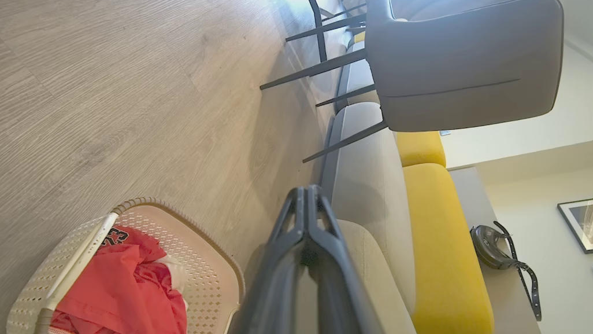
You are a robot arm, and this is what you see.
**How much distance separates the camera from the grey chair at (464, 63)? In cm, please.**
82.7

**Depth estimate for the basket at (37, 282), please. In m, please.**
0.335

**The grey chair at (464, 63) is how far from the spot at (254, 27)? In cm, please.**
80.5

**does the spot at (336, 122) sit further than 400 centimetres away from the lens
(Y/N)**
N

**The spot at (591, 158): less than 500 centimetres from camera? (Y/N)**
Y

